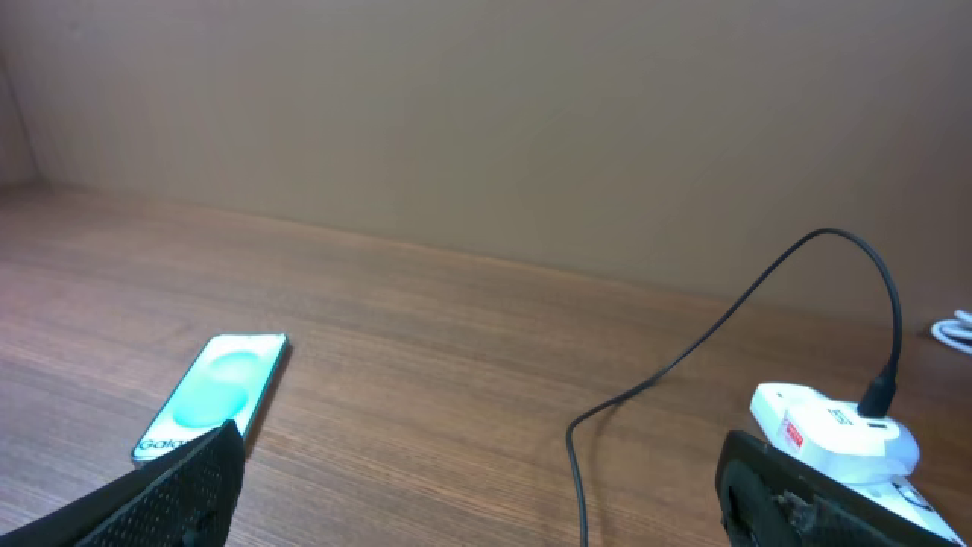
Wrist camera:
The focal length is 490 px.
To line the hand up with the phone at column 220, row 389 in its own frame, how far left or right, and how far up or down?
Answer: Left by 20.1 centimeters; down by 16.6 centimeters.
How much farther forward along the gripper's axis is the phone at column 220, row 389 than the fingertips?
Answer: 23.0 centimeters.
